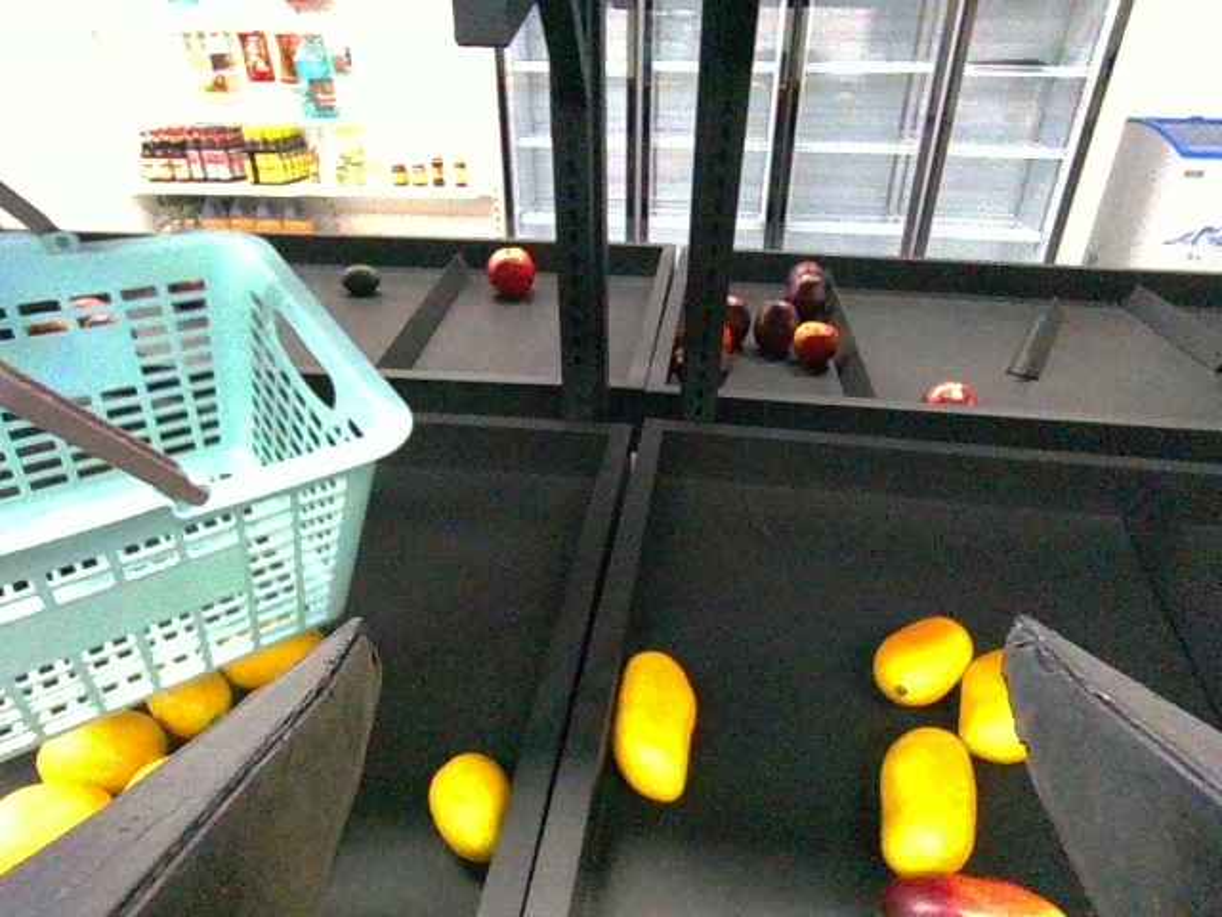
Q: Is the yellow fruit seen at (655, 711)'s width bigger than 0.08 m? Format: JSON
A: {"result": false}
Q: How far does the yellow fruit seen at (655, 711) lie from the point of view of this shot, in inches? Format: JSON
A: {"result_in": 22.8}
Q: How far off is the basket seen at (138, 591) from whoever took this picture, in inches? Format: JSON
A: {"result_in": 15.9}
